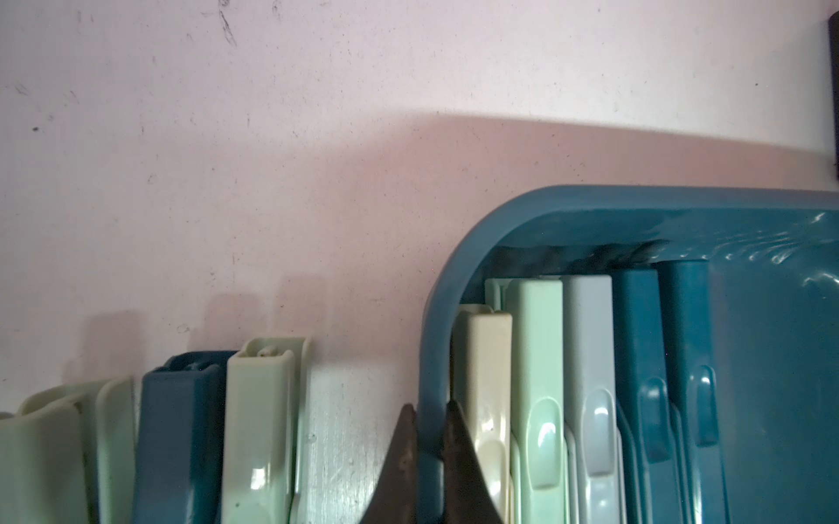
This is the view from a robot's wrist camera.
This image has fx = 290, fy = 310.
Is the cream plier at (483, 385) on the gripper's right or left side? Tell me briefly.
Right for the cream plier at (483, 385).
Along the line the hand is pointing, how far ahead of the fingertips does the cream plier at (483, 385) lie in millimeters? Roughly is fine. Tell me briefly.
21 mm ahead.
